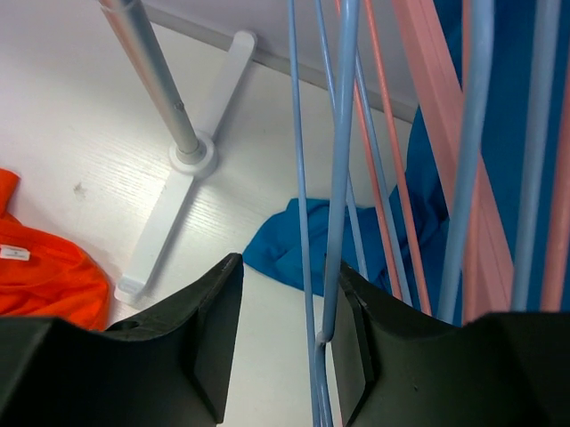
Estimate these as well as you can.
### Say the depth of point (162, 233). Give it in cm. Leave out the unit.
40.6

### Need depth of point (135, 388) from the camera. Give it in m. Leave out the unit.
0.052

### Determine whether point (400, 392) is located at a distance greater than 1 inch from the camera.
Yes

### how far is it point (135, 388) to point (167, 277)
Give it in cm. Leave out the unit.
38.1

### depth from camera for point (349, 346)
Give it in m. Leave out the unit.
0.081

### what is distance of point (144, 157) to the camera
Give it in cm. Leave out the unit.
44.8

